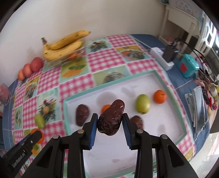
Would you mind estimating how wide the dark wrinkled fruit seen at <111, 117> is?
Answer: roughly 2.7 cm
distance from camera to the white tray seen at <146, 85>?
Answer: roughly 24.3 cm
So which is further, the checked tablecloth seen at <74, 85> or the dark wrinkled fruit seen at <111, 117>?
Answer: the checked tablecloth
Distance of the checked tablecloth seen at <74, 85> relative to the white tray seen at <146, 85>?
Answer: roughly 22.8 cm
